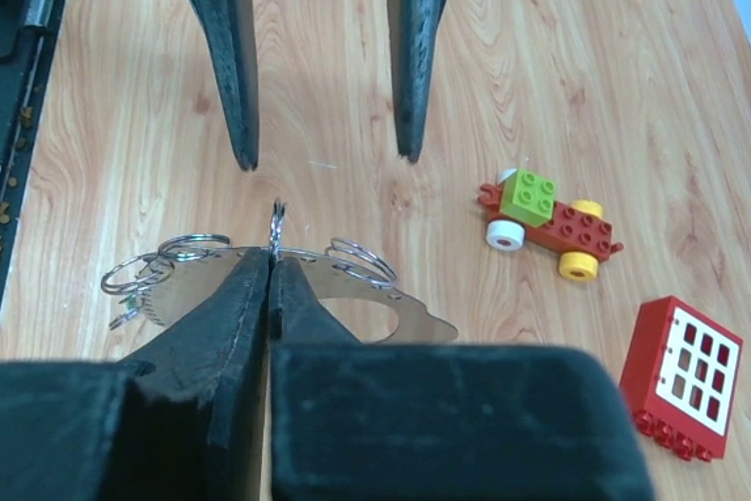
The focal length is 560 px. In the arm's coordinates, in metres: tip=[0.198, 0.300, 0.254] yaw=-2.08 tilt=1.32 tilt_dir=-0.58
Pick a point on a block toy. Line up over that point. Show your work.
Block toy: pixel (683, 349)
Where the gripper would land: (193, 380)
Gap right in the picture: about 0.349 m
Gap up in the picture: about 0.025 m
Picture right, in the arm's axes = (cos(yaw), sin(yaw)) = (cos(-2.08), sin(-2.08)) = (-0.487, -0.873)
Picture up, in the arm's axes = (-sin(yaw), cos(yaw)) = (0.873, -0.487)
Move = gap right * picture right + gap up * picture up = 0.349 * (-0.487, -0.873) + 0.025 * (0.873, -0.487) = (-0.148, -0.317) m
New position = tip + move = (0.198, 0.300) + (-0.148, -0.317) = (0.050, -0.017) m
Length of the move = sqrt((-0.148)^2 + (-0.317)^2) = 0.350 m
Already lined up (within 0.02 m)? 0.350 >= 0.02, so no
